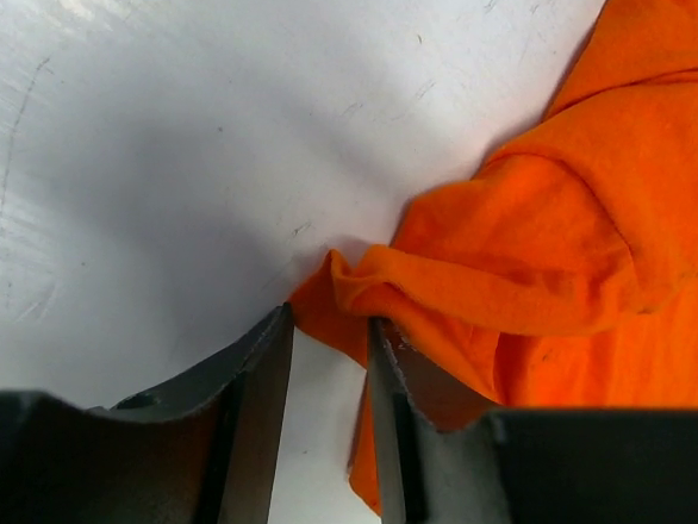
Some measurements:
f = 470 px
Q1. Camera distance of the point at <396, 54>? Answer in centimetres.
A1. 13.9 cm

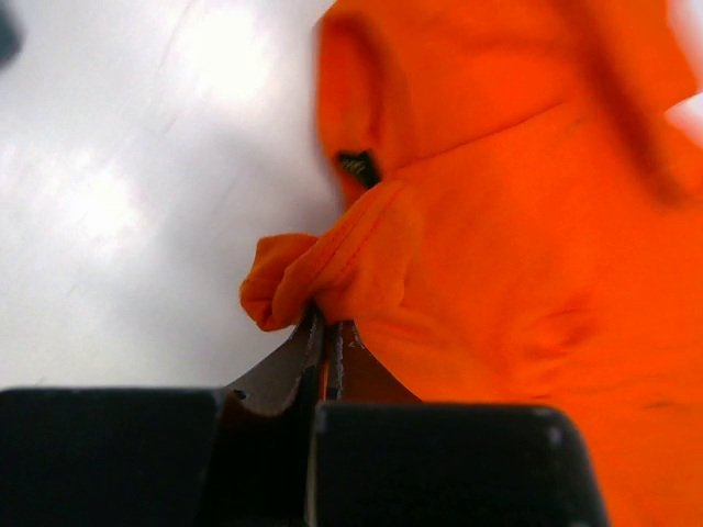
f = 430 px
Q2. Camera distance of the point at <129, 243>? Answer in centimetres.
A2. 19.7 cm

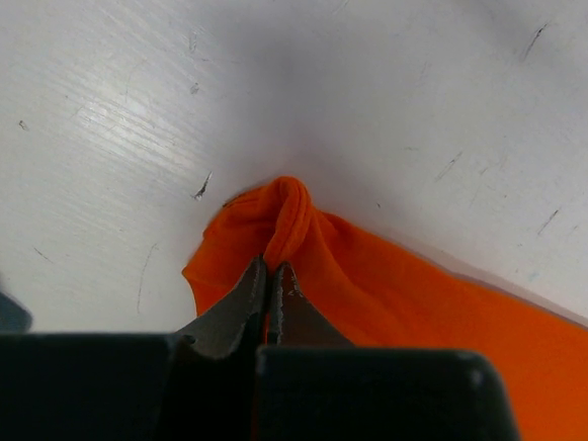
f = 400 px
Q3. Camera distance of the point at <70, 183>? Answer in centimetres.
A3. 15.8 cm

